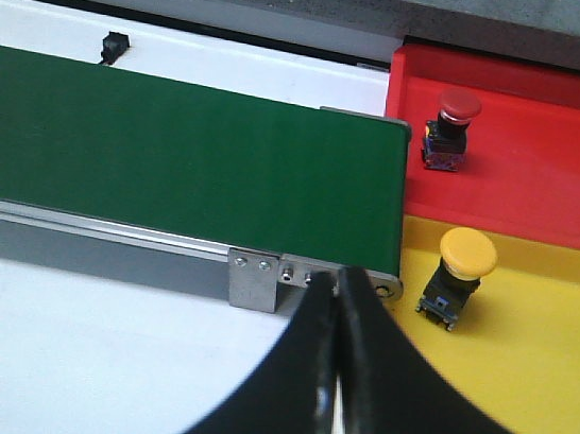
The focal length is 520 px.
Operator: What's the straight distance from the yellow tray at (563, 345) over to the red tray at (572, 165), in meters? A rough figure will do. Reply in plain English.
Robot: The Euclidean distance from the yellow tray at (563, 345) to the red tray at (572, 165) measures 0.21 meters.
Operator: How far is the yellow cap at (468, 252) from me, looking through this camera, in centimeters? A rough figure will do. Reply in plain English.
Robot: Along the camera's viewing axis, the yellow cap at (468, 252) is 34 centimeters out.
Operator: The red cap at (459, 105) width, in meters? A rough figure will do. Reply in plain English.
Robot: In reality, the red cap at (459, 105) is 0.04 meters wide.
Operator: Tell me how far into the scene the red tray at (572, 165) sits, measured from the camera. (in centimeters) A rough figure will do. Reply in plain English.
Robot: In this image, the depth of the red tray at (572, 165) is roughly 53 centimeters.
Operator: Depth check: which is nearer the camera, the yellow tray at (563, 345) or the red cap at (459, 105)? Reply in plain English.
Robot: Out of the yellow tray at (563, 345) and the red cap at (459, 105), closest to the camera is the yellow tray.
